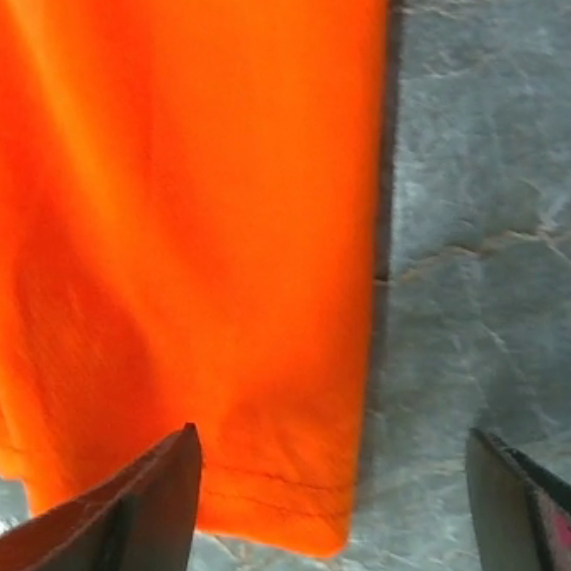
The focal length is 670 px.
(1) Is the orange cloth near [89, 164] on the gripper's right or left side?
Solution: Hmm, left.
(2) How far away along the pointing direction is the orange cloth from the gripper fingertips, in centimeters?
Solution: Around 5.0 cm forward.
